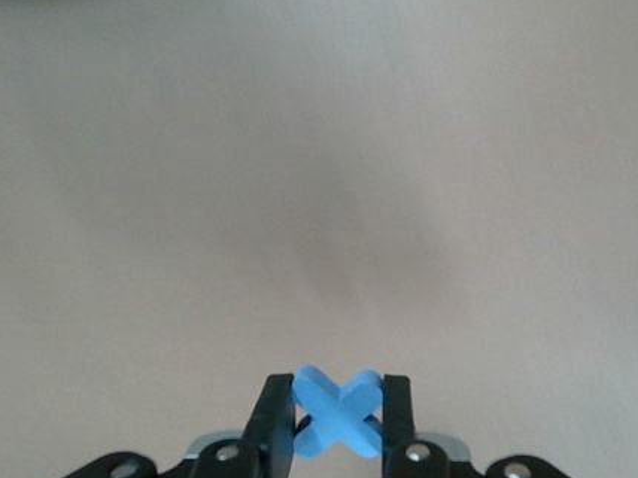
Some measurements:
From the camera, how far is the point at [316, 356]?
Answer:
23.4 cm.
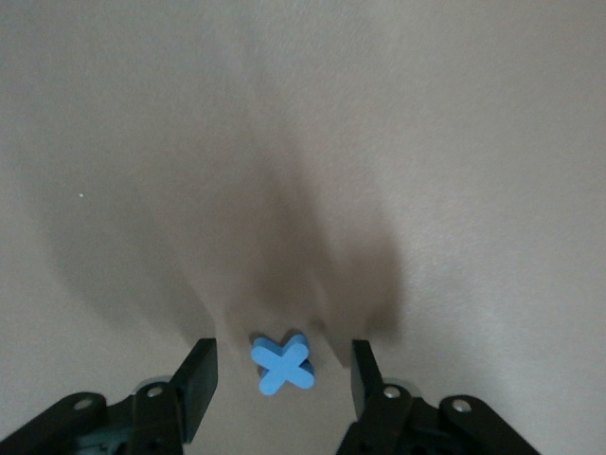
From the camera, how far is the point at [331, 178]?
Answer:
13.8 cm.
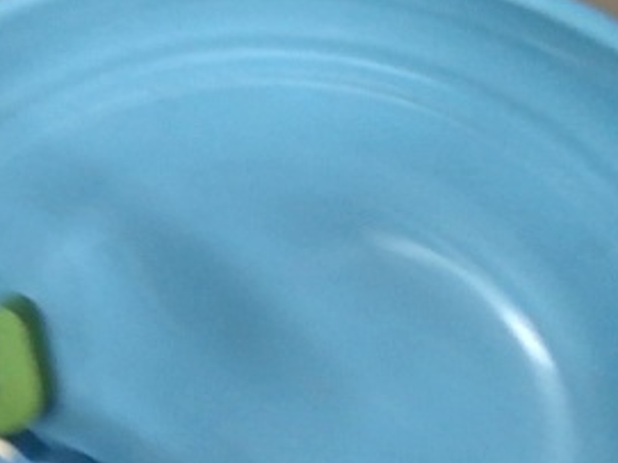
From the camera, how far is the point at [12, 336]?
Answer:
15.4 cm.
